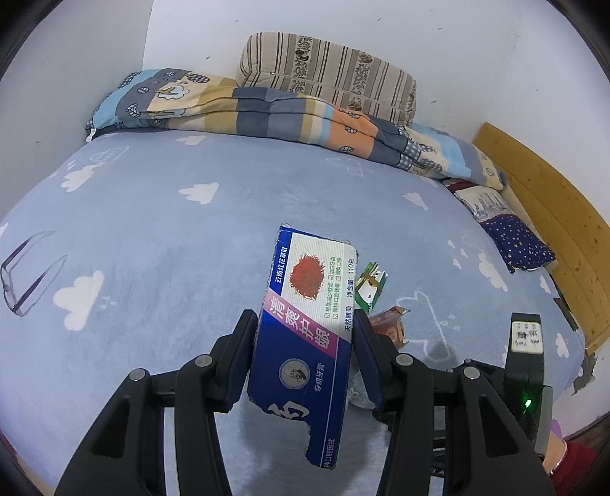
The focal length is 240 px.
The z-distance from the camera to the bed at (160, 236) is 12.3 inches.
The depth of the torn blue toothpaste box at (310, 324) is 4.3 inches.
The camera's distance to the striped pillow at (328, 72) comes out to 29.1 inches.
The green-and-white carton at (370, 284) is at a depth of 12.6 inches.
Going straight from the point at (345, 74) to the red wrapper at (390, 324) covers 37.9 inches.
